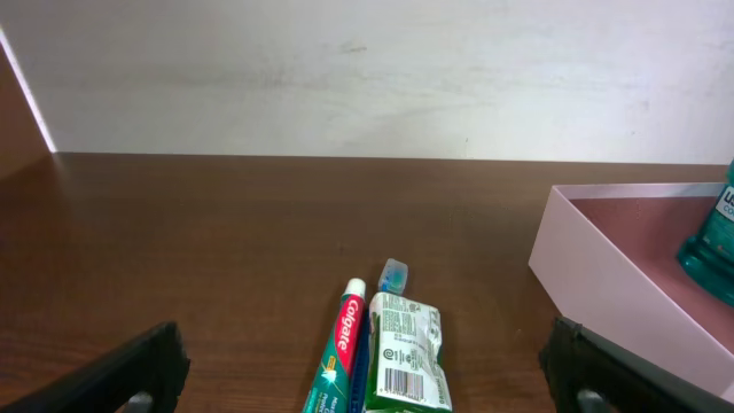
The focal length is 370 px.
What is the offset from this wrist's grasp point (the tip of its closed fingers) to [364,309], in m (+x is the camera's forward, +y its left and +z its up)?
(0.212, 0.003, -0.050)

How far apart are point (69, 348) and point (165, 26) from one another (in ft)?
1.452

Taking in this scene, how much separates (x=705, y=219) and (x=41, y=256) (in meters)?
0.670

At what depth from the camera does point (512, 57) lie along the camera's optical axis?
539mm

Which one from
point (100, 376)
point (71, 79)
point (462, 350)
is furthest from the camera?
point (71, 79)

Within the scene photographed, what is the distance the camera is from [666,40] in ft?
1.714

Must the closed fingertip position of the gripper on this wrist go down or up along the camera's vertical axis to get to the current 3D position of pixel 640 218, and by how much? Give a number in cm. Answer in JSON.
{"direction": "up", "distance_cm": 2.3}

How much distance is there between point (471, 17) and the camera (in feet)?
1.684

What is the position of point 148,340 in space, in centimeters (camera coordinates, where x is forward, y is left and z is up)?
(8.1, 4.8, -2.9)

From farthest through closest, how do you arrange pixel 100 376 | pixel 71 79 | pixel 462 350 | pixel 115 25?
pixel 71 79
pixel 115 25
pixel 462 350
pixel 100 376

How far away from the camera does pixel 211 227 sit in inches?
17.20

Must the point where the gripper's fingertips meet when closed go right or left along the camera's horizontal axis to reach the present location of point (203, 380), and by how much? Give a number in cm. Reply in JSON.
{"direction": "left", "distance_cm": 11.8}

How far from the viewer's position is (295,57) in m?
0.545

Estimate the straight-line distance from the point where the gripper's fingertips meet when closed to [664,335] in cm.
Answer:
21.7

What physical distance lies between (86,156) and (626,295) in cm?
75.3

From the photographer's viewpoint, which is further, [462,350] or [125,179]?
[125,179]

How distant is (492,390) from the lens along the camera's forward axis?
26.4 cm

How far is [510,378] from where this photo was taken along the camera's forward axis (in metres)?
0.273

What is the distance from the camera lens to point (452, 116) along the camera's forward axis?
0.588 meters

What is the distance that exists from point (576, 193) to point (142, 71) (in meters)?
0.609

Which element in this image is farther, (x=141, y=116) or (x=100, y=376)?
(x=141, y=116)

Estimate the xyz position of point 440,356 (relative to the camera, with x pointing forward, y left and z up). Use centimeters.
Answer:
(26.9, -5.2, -10.7)

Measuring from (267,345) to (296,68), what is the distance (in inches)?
16.15

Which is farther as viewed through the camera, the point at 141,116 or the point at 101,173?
the point at 141,116

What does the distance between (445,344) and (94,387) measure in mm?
269

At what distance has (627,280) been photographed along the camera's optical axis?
244 millimetres

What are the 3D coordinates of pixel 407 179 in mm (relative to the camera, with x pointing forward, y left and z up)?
(559, -59, 42)
